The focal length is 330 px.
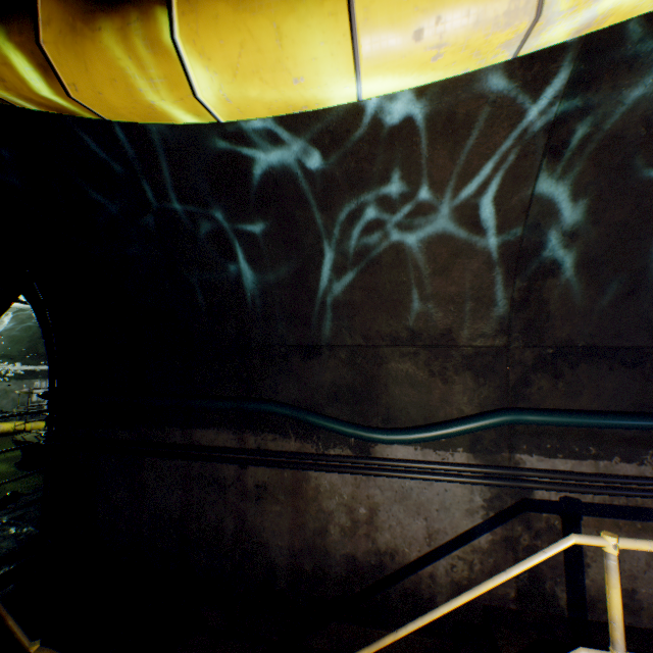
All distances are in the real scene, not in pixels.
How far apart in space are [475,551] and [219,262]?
11.7ft

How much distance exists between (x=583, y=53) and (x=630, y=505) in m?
3.33

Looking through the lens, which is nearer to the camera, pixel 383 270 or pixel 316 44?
pixel 316 44

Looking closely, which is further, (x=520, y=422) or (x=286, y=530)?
(x=286, y=530)

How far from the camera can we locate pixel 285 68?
38.1 inches

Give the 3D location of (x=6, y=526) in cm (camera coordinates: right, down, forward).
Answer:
(-395, 248, 403)

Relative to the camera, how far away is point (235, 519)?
133 inches

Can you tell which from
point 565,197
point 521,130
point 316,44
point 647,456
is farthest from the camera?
point 647,456

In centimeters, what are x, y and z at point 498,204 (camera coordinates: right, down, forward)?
(132, -94, 251)

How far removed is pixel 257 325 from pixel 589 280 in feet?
9.78

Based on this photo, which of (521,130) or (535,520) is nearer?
(521,130)

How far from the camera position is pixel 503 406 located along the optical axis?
2.97 m

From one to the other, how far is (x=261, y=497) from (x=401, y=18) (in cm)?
367

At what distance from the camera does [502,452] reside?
2.95 m

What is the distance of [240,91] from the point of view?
102 centimetres

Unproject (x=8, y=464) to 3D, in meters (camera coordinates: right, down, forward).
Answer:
(-9.33, 4.06, 9.59)

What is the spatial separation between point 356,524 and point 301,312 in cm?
211

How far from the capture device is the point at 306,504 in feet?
10.7

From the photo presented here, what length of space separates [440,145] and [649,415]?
108 inches

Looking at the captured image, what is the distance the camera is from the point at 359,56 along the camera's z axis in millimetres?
939

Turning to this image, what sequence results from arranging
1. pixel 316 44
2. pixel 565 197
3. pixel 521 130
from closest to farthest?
pixel 316 44 → pixel 521 130 → pixel 565 197

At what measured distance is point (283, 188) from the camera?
266cm

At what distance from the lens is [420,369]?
10.2 ft
